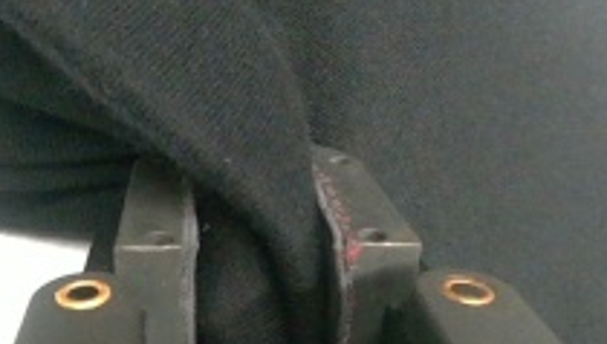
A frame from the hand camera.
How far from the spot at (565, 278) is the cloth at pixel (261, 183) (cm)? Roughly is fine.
Around 8 cm.
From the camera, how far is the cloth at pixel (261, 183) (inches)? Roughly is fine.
Around 4 in.
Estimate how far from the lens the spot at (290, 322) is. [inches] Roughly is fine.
Around 4 in.
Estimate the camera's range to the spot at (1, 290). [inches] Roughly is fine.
Around 4 in.
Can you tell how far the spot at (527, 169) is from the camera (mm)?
Around 141 mm.
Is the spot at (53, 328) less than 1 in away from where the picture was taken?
No.
